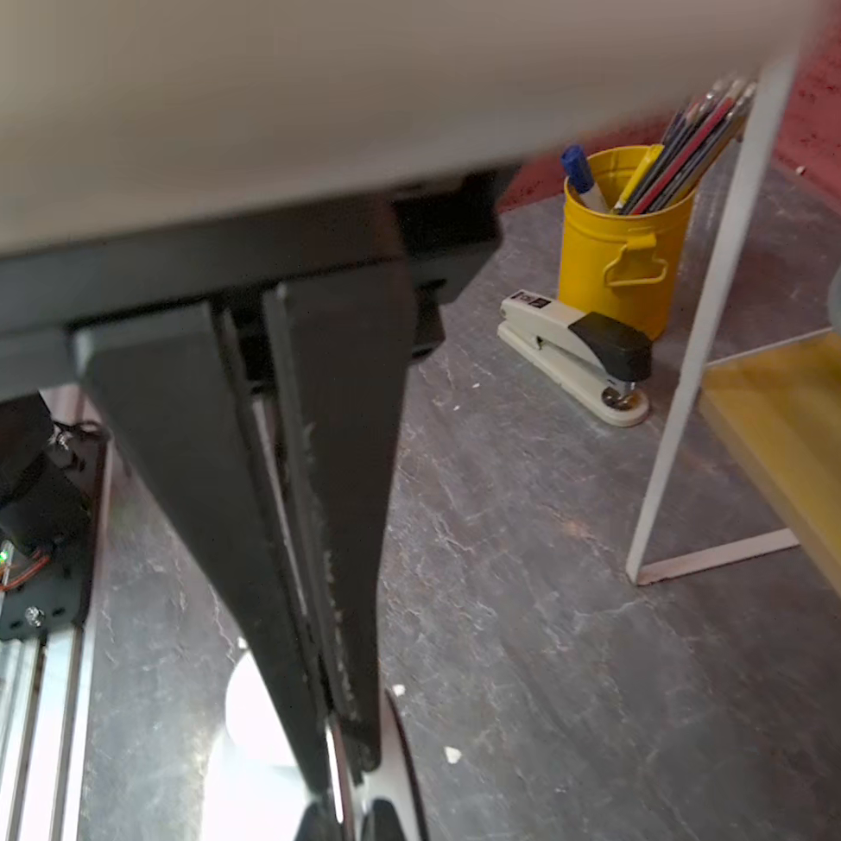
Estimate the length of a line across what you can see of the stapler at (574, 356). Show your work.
Physical size ≈ 6.1 cm
Edge pixels: (556, 382), (605, 316)
Size in the image = √((605 − 556)² + (382 − 316)²) = 82 px
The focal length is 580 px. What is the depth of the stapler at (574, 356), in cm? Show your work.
Depth = focal length × physical size ÷ size in the image = 580 × 6.1 ÷ 82 = 43.1 cm
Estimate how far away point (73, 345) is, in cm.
7.8
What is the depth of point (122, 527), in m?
0.501
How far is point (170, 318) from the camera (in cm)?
7.6
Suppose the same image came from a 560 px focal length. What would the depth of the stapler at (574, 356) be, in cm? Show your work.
Depth = focal length × physical size ÷ size in the image = 560 × 6.1 ÷ 82 = 41.7 cm
